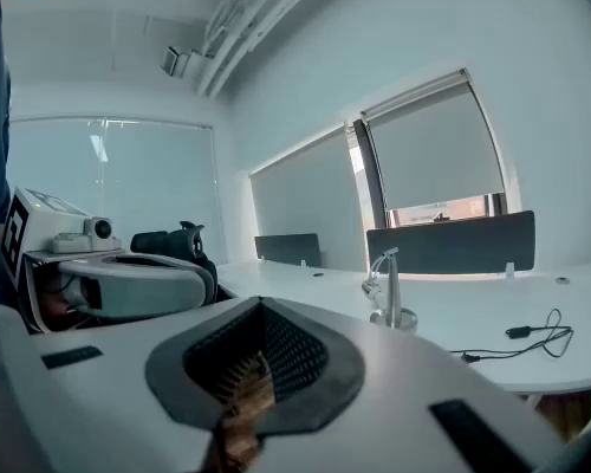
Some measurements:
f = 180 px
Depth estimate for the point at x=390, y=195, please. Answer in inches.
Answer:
42.5 inches
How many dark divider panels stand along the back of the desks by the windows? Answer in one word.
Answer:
Two
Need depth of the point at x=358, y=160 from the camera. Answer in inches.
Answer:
47.0 inches
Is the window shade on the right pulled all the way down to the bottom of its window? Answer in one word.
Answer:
No
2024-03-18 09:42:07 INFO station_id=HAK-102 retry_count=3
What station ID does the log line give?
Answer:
The station ID is HAK-102.
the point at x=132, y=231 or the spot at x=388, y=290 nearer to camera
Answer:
the spot at x=388, y=290
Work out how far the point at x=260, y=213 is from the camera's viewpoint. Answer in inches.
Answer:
76.2 inches
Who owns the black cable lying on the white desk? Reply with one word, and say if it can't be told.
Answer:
Unknown
